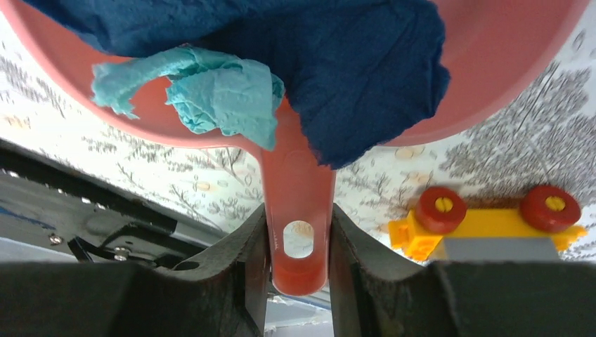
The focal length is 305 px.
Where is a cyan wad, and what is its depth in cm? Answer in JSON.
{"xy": [211, 91], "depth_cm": 7.8}
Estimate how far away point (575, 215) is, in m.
0.173
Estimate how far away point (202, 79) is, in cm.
7.7
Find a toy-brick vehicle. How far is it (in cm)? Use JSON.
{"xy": [492, 225], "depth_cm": 18.6}
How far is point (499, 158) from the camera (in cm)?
16.6
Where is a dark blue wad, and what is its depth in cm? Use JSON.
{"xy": [365, 63], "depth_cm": 8.0}
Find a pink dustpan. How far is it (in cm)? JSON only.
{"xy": [492, 84], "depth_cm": 8.8}
